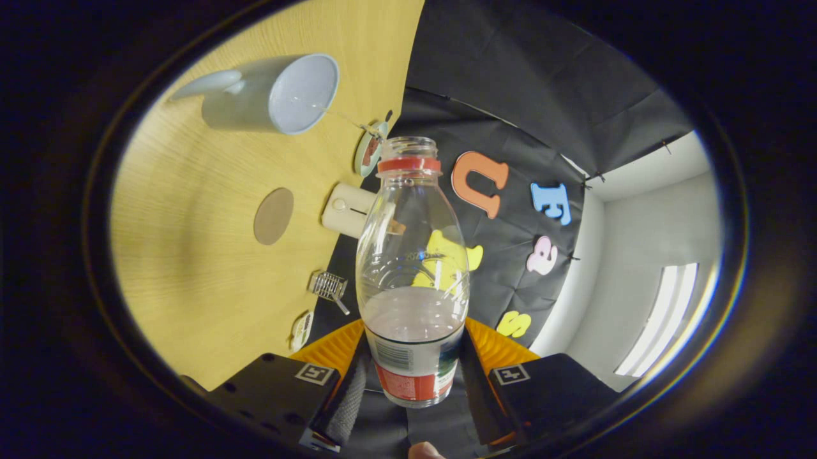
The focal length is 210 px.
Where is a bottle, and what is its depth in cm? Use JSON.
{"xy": [412, 268], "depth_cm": 9.1}
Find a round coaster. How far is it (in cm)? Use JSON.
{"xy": [273, 215], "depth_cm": 24.4}
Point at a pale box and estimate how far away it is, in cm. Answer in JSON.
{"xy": [344, 209], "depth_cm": 44.2}
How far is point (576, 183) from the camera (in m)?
1.142
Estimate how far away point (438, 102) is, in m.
0.858
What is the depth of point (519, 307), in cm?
106.7
